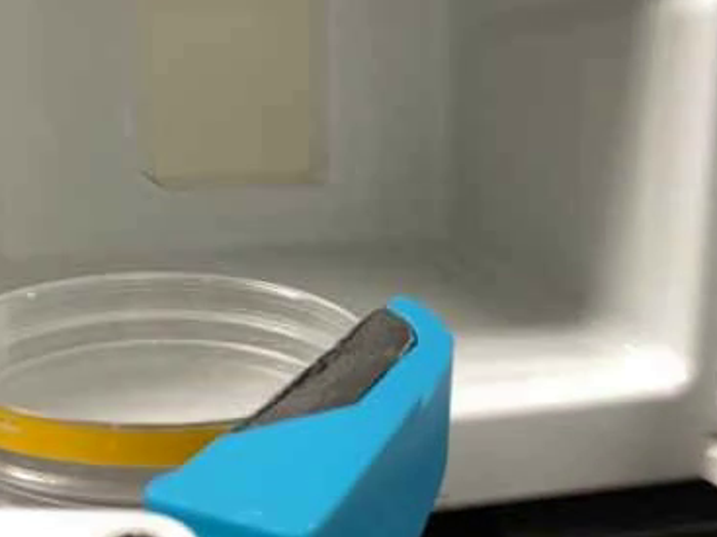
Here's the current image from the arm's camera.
**Say the depth of point (x=503, y=405).
[A] 0.068 m [B] 0.257 m [C] 0.035 m [D] 0.133 m**
[B]

**Camera distance of point (x=487, y=180)?
[A] 0.709 m [B] 0.447 m**
[B]

**Which lies at a shorter distance from the camera: point (x=174, y=159) or point (x=612, y=506)?
[A] point (x=612, y=506) [B] point (x=174, y=159)**
[A]

